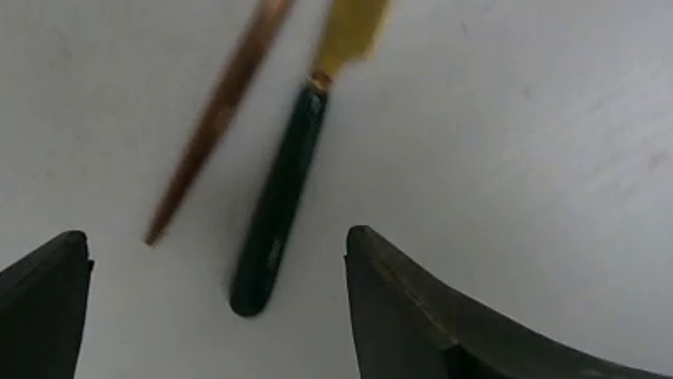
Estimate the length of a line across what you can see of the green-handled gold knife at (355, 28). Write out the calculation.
Real span ≈ 1.4 cm
Opposite edges: (329, 19), (376, 36)
Apparent span = √((376 − 329)² + (36 − 19)²) = 50 px
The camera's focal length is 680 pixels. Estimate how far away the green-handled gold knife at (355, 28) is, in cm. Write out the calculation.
Depth = focal length × real span / apparent span = 680 × 1.4 / 50 = 19.0 cm
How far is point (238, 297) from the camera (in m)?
0.223
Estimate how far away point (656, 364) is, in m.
0.209
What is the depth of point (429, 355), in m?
0.081
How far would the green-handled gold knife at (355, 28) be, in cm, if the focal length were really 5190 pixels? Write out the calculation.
Depth = focal length × real span / apparent span = 5190 × 1.4 / 50 = 145.3 cm
